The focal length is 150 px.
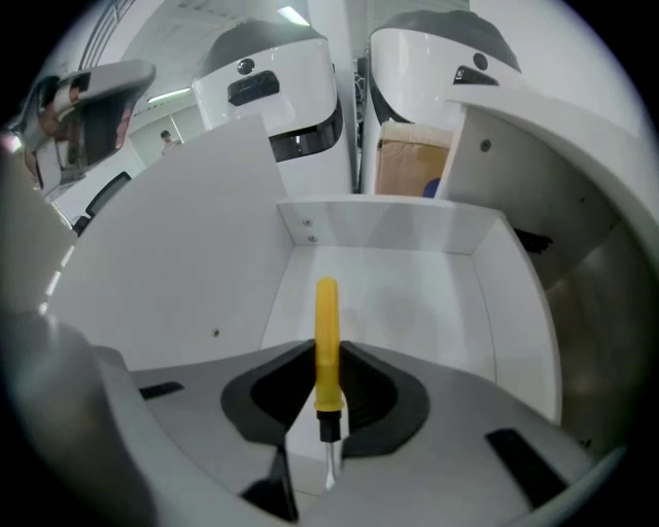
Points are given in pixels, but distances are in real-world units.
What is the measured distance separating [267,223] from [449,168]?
218 millimetres

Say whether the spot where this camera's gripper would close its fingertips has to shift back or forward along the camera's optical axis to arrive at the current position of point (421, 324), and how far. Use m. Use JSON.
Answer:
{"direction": "forward", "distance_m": 0.050}

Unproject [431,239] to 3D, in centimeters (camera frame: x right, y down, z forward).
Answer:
(13.3, -3.5, 18.7)

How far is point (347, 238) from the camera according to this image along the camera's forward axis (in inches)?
8.44

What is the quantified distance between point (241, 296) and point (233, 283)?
0.017 m

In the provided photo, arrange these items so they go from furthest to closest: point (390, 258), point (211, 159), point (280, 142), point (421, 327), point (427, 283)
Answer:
point (280, 142) > point (390, 258) > point (427, 283) > point (421, 327) > point (211, 159)

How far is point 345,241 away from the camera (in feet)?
0.722

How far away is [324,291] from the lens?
0.119 meters

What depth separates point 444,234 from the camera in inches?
6.94

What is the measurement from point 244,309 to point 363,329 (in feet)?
0.422

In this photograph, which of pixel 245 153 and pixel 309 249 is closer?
pixel 245 153

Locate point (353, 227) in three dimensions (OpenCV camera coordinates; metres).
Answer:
(0.027, -0.049, 0.198)

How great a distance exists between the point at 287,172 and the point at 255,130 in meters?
0.447

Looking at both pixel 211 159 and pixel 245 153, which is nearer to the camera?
pixel 211 159

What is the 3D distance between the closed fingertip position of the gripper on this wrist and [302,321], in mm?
78

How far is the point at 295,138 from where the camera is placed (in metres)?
0.429

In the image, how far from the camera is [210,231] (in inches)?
3.98

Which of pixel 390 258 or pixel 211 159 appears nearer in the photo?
pixel 211 159

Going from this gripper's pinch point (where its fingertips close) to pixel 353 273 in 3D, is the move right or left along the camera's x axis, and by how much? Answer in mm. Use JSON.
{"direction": "right", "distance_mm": 35}

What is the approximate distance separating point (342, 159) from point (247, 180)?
1.838 feet

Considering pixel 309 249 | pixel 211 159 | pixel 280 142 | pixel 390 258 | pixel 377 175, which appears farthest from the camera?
pixel 280 142

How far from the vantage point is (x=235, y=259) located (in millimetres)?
129

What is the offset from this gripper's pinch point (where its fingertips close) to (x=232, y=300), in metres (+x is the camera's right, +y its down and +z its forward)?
(-0.085, -0.021, 0.020)

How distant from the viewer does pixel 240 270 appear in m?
0.137

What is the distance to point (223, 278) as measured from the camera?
117 mm

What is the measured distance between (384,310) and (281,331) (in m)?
0.125

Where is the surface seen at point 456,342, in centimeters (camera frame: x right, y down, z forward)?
(14.1, 8.8, 13.9)
